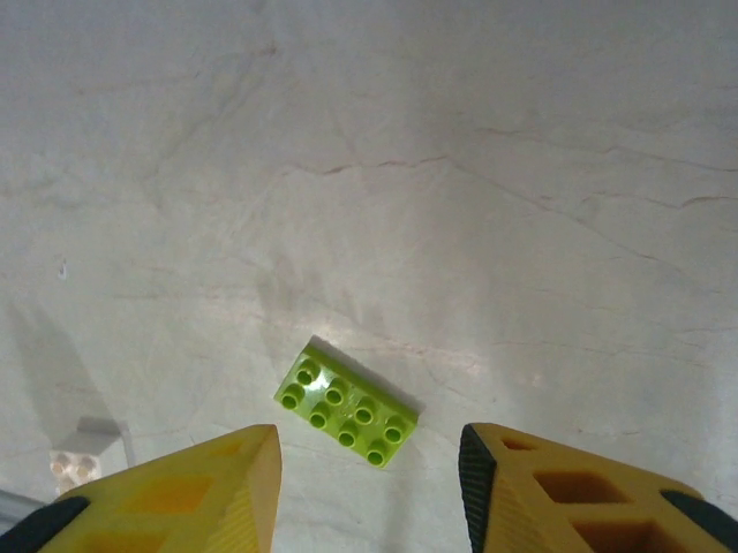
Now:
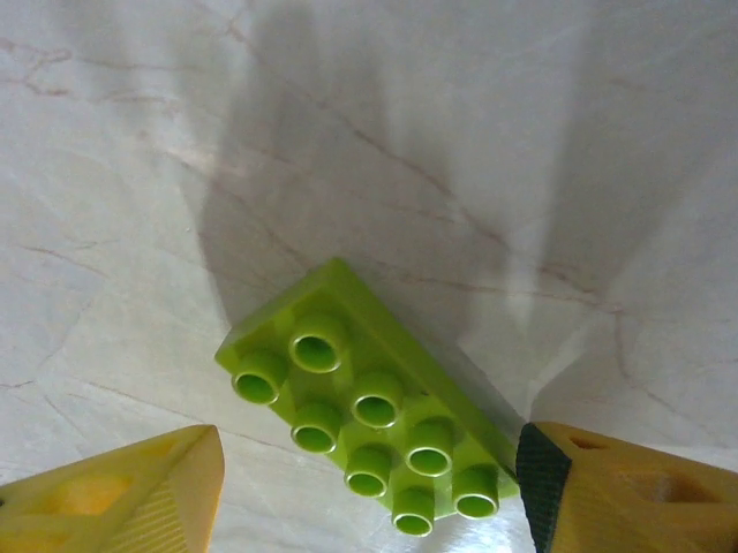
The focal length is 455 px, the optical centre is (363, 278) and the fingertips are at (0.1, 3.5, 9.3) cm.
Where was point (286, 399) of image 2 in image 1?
[305, 405]
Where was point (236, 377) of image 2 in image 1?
[281, 398]
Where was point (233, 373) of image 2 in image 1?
[280, 399]
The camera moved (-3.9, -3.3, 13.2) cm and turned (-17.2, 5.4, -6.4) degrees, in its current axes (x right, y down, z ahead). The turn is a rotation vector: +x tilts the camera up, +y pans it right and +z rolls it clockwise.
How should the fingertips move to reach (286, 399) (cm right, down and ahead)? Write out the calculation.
In image 1: (305, 405)
Lens distortion: small
Without the rotation = (305, 405) rotated by (17.2, -5.4, 6.4) degrees = (257, 257)
Shift in y = 257 − 399 = -142 px
Pixels from centre = 257 − 278 = -21 px
Depth = (focal length × move down − pixels from centre × move ahead) ÷ shift = (455 × (-3.3) − (-21) × 13.2) ÷ (-142) = (-1501.5 − (-277.2)) ÷ (-142) = -1224.3 ÷ (-142) = 8.6 cm
Right of the camera = (x − centre x) × depth ÷ focal length = (286 − 363) × 8.6 ÷ 455 = -1.5 cm
Down from the camera = (y − centre y) × depth ÷ focal length = (399 − 278) × 8.6 ÷ 455 = 2.3 cm
Offset = (right, down, depth) − fingertips = (-1.5, 2.3, 8.6) − (0.1, 3.5, 9.3) = (-1.6, -1.2, -0.7) cm
Between the fingers? maybe
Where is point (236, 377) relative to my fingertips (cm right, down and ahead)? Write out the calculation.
In image 1: (281, 398)
Lens distortion: small
Without the rotation = (281, 398) rotated by (17.2, -5.4, 6.4) degrees = (233, 248)
Shift in y = 248 − 377 = -129 px
Pixels from centre = 248 − 278 = -30 px
Depth = (focal length × move down − pixels from centre × move ahead) ÷ shift = (455 × (-3.3) − (-30) × 13.2) ÷ (-129) = (-1501.5 − (-396)) ÷ (-129) = -1105.5 ÷ (-129) = 8.6 cm
Right of the camera = (x − centre x) × depth ÷ focal length = (236 − 363) × 8.6 ÷ 455 = -2.4 cm
Down from the camera = (y − centre y) × depth ÷ focal length = (377 − 278) × 8.6 ÷ 455 = 1.9 cm
Offset = (right, down, depth) − fingertips = (-2.4, 1.9, 8.6) − (0.1, 3.5, 9.3) = (-2.5, -1.6, -0.7) cm
Between the fingers? no
